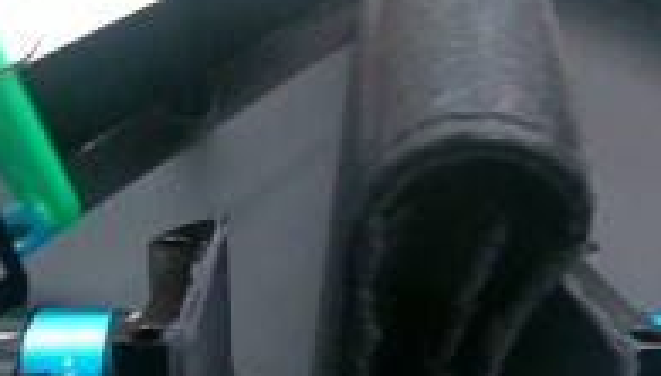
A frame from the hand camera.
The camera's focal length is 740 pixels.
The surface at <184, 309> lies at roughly 8 cm from the camera.
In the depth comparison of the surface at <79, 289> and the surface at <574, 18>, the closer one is the surface at <79, 289>.
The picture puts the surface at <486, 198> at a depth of 6 cm.
